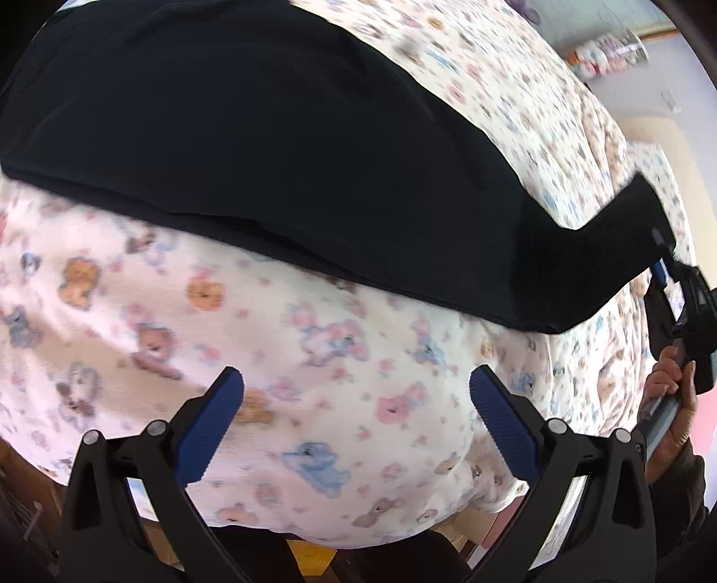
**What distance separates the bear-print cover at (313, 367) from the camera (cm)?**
Approximately 17.4 centimeters.

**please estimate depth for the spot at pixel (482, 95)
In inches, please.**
Approximately 11.2 inches.

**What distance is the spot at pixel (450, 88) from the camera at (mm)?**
Approximately 252 millimeters.

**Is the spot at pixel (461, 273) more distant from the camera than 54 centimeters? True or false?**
False.

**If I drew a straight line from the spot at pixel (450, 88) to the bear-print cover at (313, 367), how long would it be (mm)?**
Approximately 338 millimeters.

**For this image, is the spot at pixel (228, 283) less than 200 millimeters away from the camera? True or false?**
True.

